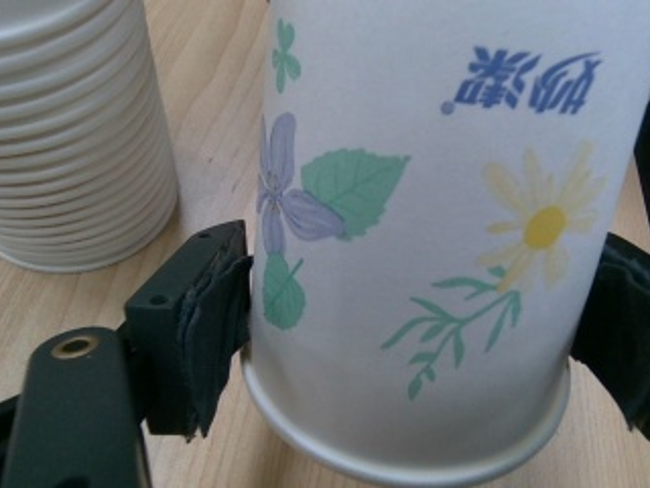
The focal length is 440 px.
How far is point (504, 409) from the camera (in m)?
0.07
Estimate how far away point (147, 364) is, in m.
0.07
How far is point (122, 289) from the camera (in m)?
0.16
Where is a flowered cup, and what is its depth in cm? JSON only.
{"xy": [451, 110], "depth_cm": 5.3}
